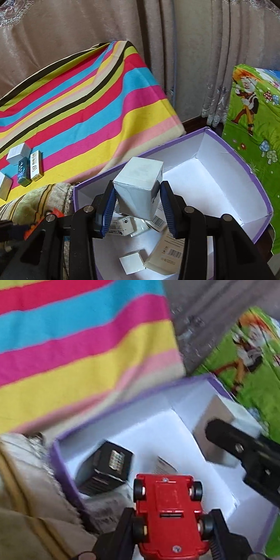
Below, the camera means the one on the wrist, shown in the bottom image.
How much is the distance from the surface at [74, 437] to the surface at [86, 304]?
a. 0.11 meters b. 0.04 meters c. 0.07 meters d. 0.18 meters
d

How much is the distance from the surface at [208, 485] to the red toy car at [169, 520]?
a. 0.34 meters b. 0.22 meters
a

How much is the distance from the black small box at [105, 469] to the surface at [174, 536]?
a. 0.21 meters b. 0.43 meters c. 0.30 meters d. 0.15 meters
d

